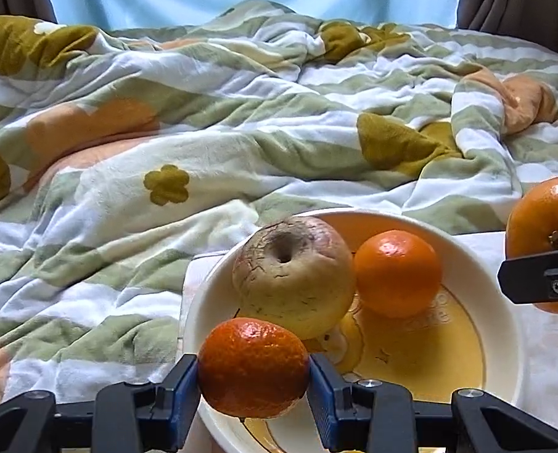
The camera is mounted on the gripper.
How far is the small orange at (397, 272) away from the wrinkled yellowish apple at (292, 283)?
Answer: 6.6 cm
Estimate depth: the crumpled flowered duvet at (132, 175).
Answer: 63.0 cm
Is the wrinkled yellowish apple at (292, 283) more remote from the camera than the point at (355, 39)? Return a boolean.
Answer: False
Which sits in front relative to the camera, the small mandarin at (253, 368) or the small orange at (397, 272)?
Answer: The small mandarin
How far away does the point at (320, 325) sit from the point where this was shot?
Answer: 24.4 cm
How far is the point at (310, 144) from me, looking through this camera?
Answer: 68.3 cm
